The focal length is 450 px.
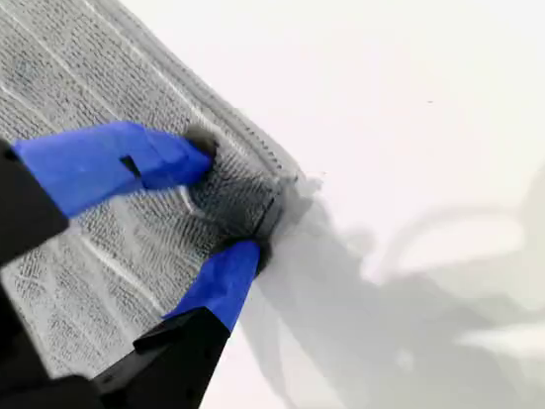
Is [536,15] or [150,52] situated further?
[150,52]

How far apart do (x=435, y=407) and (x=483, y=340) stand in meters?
0.029

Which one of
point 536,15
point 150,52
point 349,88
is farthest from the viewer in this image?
point 150,52

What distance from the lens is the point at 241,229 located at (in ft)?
0.508

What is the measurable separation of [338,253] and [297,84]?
0.052 m

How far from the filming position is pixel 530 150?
0.106 metres

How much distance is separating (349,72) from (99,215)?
11.1 centimetres

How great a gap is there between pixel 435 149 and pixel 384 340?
0.062 meters

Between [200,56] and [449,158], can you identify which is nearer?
[449,158]

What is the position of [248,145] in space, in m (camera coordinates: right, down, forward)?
(-0.008, -0.019, 0.143)

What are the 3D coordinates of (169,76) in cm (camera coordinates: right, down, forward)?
(-3.5, -4.3, 15.2)

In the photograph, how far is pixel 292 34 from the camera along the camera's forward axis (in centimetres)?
12.6

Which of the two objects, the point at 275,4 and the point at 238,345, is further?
the point at 238,345

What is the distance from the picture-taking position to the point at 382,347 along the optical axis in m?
0.141

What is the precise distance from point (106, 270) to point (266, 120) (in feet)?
0.318

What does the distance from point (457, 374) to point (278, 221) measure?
0.071m

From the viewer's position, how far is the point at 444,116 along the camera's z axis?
0.113m

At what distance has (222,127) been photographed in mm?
146

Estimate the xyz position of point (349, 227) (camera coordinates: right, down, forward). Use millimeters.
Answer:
(23, 7, 134)

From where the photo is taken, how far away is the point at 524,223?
111 mm

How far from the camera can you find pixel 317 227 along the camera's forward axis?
0.459 ft

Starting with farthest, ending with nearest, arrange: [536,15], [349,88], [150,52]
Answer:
[150,52]
[349,88]
[536,15]

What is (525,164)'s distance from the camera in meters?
0.107
